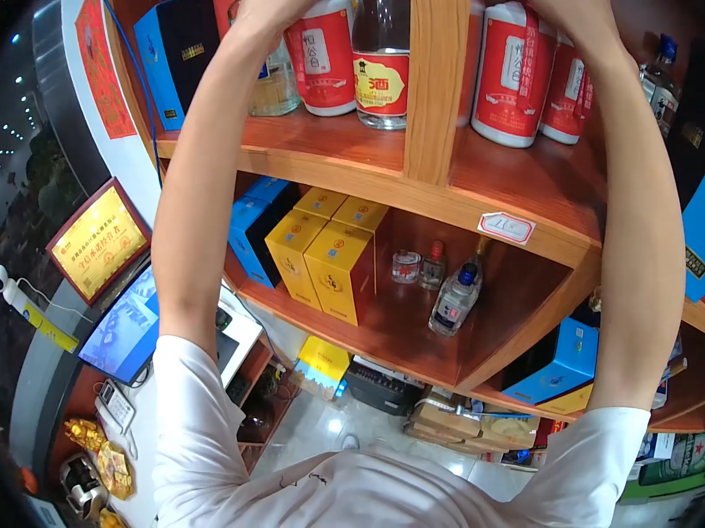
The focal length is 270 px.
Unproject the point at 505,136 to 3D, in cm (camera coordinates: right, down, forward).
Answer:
(15.2, -12.8, 22.0)

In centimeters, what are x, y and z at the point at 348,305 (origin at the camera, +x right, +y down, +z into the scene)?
(-1.0, 8.6, 56.4)

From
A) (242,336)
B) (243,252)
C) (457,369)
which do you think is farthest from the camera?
(242,336)

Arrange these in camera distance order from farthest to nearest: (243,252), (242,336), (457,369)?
(242,336) → (243,252) → (457,369)

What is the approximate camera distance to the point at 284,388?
1.454 metres

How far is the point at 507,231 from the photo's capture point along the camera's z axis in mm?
184

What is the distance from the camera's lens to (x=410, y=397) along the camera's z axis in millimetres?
1005

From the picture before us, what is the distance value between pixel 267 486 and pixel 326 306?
456mm

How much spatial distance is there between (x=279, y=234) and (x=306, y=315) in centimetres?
26.2

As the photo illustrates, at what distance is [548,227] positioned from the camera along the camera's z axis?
6.37 inches

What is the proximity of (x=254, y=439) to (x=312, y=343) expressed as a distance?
66.9 cm

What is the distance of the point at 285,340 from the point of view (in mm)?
1183

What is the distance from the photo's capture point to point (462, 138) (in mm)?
240

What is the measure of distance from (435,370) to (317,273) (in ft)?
1.114

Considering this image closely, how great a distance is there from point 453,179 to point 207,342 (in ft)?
0.832

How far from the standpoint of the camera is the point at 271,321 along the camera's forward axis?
1.029m

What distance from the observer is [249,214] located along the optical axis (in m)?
0.574

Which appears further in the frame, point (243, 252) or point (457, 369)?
point (243, 252)

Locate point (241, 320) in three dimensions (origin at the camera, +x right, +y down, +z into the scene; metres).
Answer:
(-0.403, 0.206, 0.918)

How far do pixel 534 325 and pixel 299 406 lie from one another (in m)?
1.636

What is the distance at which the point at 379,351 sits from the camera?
61.8cm

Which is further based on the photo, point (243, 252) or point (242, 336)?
point (242, 336)
